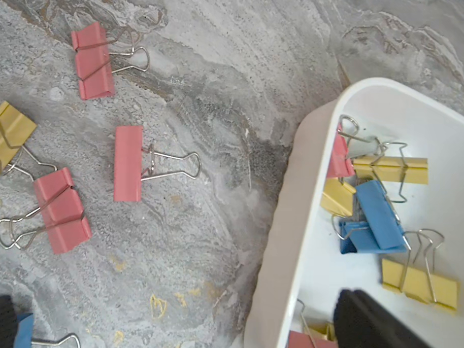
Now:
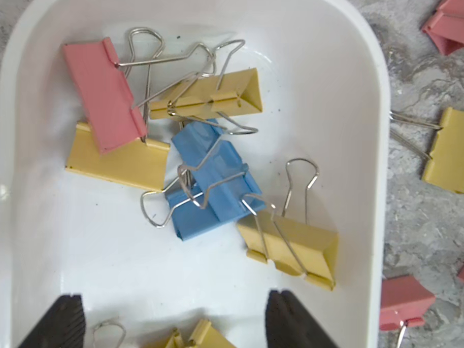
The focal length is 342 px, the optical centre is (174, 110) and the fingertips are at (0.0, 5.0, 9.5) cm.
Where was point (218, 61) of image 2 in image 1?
[391, 150]
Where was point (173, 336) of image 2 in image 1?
[330, 324]
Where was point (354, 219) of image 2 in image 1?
out of view
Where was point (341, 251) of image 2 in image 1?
[462, 292]
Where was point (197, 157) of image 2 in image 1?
[375, 202]
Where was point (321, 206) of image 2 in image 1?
[445, 262]
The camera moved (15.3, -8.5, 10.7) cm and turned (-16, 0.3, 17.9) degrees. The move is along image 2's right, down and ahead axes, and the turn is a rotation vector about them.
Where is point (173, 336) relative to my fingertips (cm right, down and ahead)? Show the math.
In image 1: (330, 324)
Lens distortion: small
With the camera's turn undone = (330, 324) rotated by (16, -0.3, -17.9) degrees = (351, 160)
Parallax in x = 351 - 173 = 178 px
Pixels from centre = 351 - 174 = 177 px
Depth = (focal length * move right - pixels from centre * move ahead) / parallax = (342 * 15.3 - 177 * 10.7) / 178 = (5232.6 - 1893.9) / 178 = 3338.7 / 178 = 18.8 cm
Right of the camera ≈ 0.0 cm
Down from the camera ≈ 11.6 cm
Offset = (right, down, depth) - fingertips = (0.0, 11.6, 18.8) - (0.0, 5.0, 9.5) = (0.0, 6.6, 9.3) cm
Between the fingers? no
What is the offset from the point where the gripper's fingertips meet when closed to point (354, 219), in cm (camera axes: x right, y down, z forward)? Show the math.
In image 1: out of view, so can't triangulate
Depth ≈ 16.3 cm
Right of the camera ≈ 8.6 cm
Down from the camera ≈ 4.9 cm
Offset = (right, down, depth) - fingertips = (8.6, 4.9, 16.3) - (0.0, 5.0, 9.5) = (8.6, -0.1, 6.8) cm
Between the fingers? no
